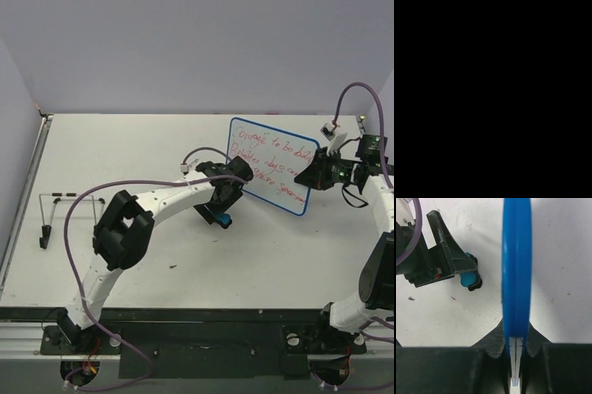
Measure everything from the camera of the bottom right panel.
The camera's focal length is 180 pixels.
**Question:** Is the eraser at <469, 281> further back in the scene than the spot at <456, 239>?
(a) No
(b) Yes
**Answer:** (a) No

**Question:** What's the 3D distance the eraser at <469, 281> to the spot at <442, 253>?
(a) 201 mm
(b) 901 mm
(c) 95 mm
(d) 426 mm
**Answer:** (c) 95 mm

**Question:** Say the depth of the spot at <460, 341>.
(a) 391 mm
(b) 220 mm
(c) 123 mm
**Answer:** (a) 391 mm

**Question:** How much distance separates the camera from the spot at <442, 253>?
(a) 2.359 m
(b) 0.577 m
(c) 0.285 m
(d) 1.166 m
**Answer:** (c) 0.285 m

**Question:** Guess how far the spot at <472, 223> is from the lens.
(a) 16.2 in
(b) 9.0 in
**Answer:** (a) 16.2 in

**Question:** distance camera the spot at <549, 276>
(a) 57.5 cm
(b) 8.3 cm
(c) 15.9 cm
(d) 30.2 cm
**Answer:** (d) 30.2 cm

